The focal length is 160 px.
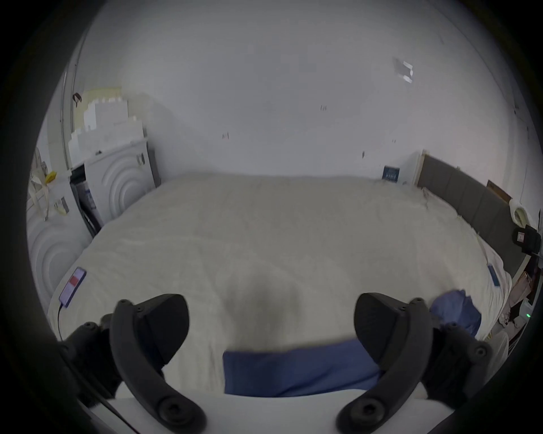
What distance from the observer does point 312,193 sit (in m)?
0.781

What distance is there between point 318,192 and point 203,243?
0.593 metres

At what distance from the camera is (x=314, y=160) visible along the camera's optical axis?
1.040 m

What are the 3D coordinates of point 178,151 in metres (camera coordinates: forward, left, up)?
(1.010, 0.702, 0.494)

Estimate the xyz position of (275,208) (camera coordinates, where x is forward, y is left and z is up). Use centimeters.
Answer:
(64.0, -1.4, 3.7)

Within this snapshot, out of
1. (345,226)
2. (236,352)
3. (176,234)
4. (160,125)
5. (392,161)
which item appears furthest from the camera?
(392,161)

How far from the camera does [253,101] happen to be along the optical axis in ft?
2.746

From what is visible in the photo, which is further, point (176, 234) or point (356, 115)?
point (356, 115)

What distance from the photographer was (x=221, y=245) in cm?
44.9

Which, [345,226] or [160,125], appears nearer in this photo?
[345,226]

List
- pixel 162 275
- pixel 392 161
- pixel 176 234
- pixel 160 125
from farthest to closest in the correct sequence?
1. pixel 392 161
2. pixel 160 125
3. pixel 176 234
4. pixel 162 275

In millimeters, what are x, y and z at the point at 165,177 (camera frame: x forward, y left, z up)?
(1112, 876, 334)

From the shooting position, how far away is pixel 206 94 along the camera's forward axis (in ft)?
2.604

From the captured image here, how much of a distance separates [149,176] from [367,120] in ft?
5.318

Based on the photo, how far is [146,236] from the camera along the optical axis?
0.458m

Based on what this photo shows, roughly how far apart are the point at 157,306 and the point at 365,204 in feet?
2.671

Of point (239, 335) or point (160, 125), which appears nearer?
point (239, 335)

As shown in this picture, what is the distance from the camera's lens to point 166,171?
3.567ft

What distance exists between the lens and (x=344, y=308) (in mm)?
289

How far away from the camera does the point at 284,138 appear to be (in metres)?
0.966

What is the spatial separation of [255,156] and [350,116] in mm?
717

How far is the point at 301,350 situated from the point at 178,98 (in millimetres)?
1410

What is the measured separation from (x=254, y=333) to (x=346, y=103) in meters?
1.247
